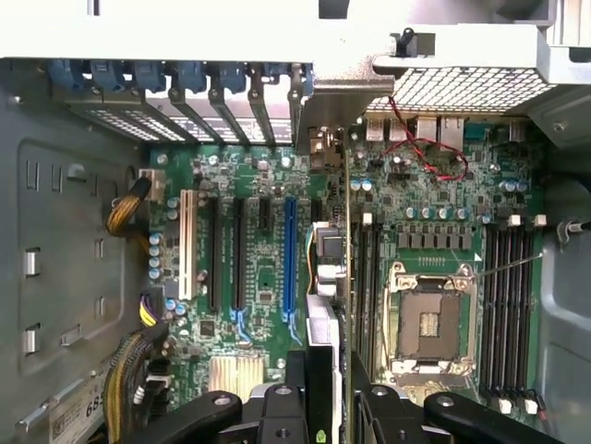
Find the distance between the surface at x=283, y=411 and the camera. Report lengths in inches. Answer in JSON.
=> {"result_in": 3.6}
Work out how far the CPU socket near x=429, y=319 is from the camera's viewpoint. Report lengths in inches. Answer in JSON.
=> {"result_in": 11.7}
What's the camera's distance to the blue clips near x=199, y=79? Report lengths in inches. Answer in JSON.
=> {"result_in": 6.8}
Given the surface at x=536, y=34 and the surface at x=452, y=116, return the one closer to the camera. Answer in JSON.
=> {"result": "surface at x=536, y=34"}
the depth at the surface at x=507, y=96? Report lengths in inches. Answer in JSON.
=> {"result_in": 8.7}
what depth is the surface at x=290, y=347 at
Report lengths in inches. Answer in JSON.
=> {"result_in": 11.8}
